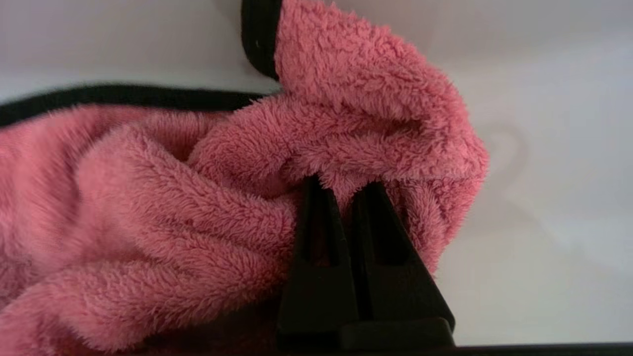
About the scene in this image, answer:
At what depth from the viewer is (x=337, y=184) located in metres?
0.110

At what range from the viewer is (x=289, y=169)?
111 mm

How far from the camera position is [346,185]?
0.365 feet
